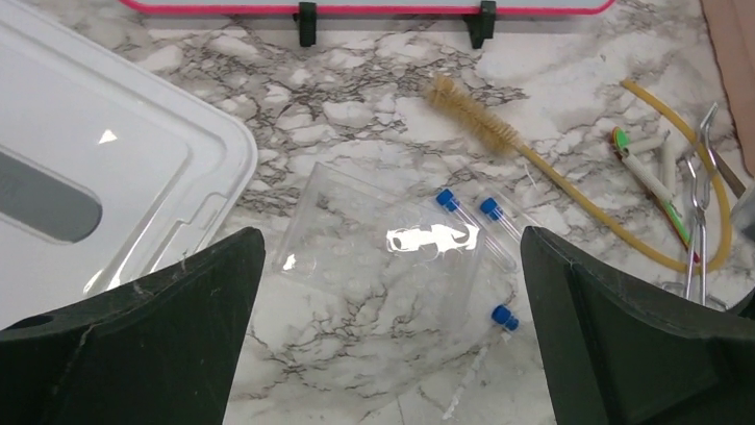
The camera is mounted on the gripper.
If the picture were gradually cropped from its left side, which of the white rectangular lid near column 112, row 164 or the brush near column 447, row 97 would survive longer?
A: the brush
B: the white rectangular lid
A

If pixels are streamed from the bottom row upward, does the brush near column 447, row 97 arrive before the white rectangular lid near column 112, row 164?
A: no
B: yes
A

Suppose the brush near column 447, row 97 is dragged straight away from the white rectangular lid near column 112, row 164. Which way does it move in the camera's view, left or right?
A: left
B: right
B

